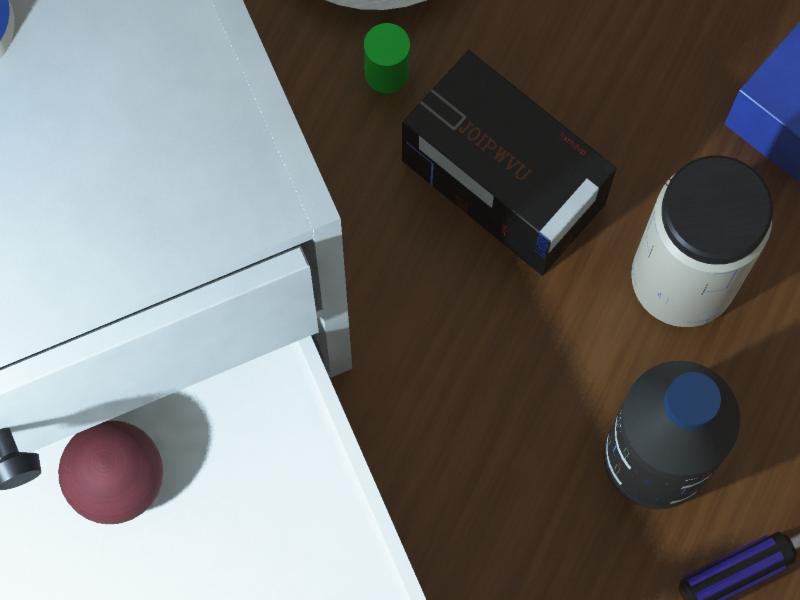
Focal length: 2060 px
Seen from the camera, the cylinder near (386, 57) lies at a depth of 4.3 feet.
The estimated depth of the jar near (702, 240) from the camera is 3.9 feet.
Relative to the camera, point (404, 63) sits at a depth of 4.4 feet.
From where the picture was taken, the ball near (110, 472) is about 4.0 feet away.
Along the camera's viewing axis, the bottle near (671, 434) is 3.8 feet out.
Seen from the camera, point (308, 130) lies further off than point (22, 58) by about 1.1 feet.
